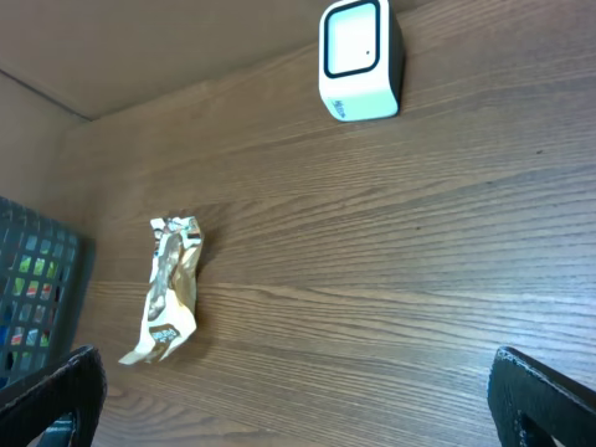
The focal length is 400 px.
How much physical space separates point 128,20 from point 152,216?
323 millimetres

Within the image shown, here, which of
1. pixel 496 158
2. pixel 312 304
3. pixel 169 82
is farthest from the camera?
pixel 169 82

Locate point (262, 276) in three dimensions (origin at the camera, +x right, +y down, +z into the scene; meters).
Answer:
(-0.046, 0.068, 0.521)

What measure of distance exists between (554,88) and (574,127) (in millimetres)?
49

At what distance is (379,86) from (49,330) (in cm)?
63.4

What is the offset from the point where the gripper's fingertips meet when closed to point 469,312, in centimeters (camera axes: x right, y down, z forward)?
(16.2, 4.9, 28.2)

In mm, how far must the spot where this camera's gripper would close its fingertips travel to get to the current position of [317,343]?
370

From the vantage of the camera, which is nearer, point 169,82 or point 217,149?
point 217,149

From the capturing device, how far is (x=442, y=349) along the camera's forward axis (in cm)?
38.0

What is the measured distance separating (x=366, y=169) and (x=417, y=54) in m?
0.162

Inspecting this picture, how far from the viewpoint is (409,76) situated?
498 millimetres

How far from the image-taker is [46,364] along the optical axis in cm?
64.8

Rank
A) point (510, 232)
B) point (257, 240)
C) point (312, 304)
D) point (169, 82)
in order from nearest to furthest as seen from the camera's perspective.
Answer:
point (510, 232) → point (312, 304) → point (257, 240) → point (169, 82)

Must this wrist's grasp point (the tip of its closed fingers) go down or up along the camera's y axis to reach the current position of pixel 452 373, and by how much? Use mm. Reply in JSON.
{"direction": "down", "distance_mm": 103}

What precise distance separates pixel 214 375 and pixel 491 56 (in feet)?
1.653

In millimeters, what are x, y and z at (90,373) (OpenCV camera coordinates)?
(-47, 34, 89)

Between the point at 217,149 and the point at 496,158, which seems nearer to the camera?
the point at 496,158

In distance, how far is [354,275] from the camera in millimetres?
453

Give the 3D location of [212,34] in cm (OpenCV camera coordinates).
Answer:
(-13.7, -30.5, 64.4)

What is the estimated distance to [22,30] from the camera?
2.358ft

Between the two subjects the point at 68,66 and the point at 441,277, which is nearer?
the point at 441,277

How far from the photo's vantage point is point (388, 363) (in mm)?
403

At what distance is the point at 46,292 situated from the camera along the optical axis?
65.3 cm

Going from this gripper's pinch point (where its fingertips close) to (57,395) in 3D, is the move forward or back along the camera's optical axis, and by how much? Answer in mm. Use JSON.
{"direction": "back", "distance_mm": 18}

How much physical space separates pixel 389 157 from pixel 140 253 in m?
0.441

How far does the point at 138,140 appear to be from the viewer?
2.617ft

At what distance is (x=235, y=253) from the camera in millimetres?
559
